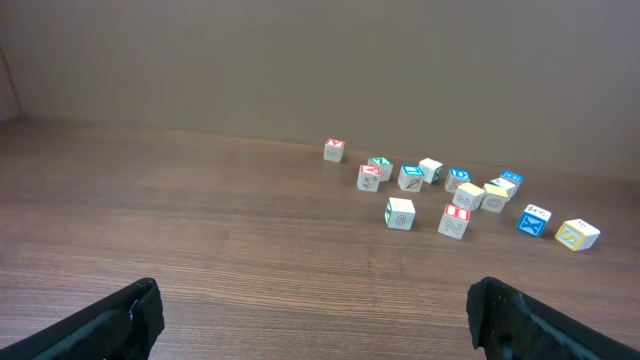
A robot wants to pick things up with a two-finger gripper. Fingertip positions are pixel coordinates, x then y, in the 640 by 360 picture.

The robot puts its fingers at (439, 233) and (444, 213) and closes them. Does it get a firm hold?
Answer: Yes

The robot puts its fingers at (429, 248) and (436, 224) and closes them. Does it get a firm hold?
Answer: No

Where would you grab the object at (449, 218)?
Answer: [[432, 219], [472, 232]]

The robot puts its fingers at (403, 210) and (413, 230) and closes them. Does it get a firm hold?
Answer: Yes

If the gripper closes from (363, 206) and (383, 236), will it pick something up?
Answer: No

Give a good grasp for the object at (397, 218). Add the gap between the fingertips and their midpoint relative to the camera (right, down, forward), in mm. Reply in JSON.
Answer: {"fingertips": [[378, 205], [401, 233]], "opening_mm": 63, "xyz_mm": [89, 50, 427]}

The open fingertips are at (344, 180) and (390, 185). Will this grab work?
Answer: Yes

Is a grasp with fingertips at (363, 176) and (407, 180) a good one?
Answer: No

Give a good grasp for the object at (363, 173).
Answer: [[352, 181], [382, 184]]

